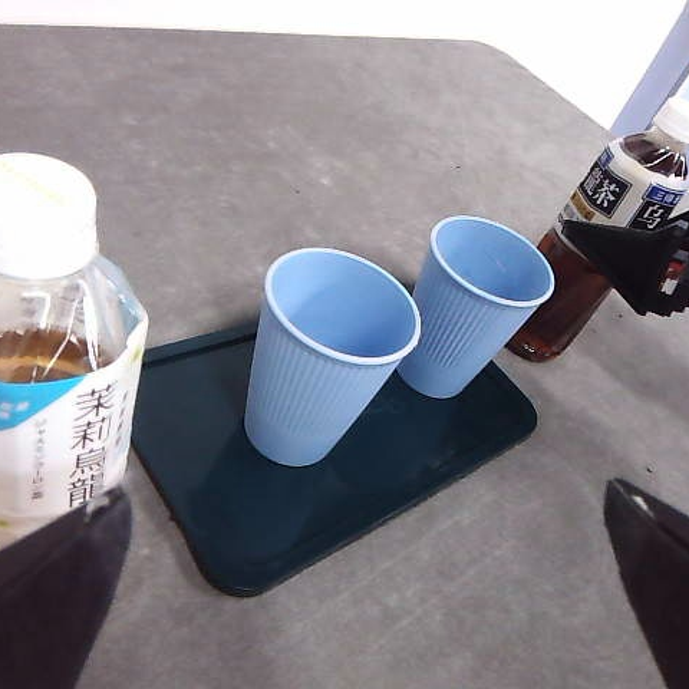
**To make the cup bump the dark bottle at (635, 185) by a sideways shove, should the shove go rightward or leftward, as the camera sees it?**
rightward

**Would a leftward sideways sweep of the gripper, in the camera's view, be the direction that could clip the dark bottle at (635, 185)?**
no

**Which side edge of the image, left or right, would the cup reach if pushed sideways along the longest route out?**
left

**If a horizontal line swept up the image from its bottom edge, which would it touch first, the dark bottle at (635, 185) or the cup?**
the cup

